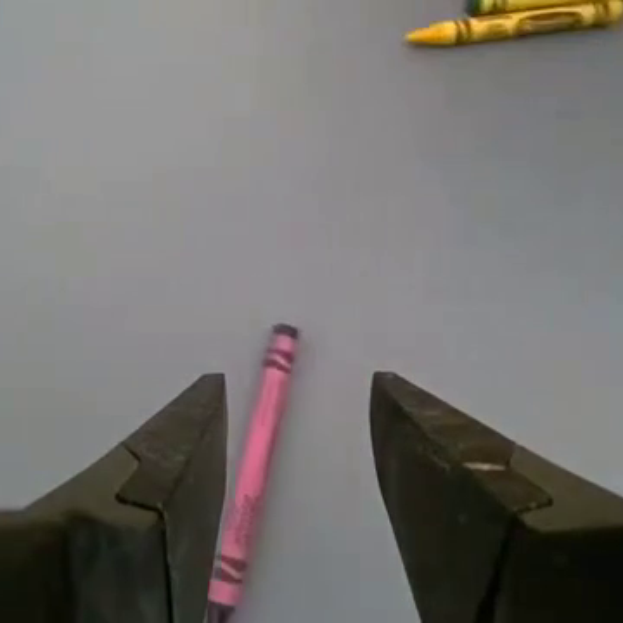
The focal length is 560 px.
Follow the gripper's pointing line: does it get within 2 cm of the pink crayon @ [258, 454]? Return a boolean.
False

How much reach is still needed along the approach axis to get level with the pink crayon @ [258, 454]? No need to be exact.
~4 cm.

